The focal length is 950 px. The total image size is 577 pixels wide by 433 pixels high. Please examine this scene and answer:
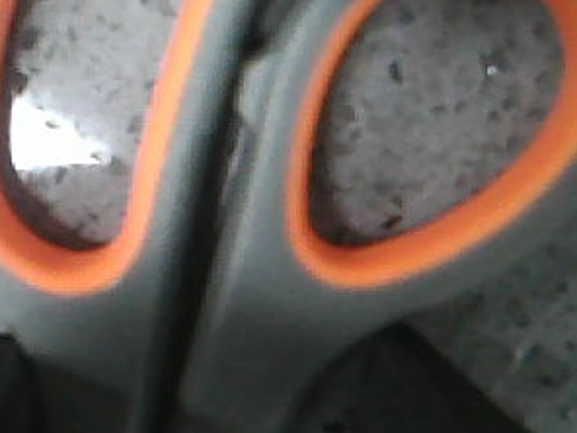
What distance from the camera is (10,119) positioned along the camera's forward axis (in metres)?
0.11

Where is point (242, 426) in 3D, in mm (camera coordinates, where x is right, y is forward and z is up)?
(-6, 119, -26)

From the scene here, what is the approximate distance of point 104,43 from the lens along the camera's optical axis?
113mm

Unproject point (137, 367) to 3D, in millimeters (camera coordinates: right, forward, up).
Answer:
(-18, 116, -18)

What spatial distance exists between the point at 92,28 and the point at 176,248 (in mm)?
28

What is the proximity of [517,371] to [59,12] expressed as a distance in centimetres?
7.4

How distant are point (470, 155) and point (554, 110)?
11mm

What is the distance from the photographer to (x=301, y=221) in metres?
0.11

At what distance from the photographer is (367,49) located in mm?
116

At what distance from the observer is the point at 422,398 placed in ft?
0.32

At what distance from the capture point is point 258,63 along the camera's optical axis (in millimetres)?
109

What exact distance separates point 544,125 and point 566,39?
1.1 cm

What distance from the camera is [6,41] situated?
109 mm

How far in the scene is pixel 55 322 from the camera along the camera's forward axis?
4.48 inches

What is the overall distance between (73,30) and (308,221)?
3.7cm

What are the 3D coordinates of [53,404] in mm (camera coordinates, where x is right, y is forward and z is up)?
(-29, 117, -23)

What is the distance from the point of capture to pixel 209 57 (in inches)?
4.14
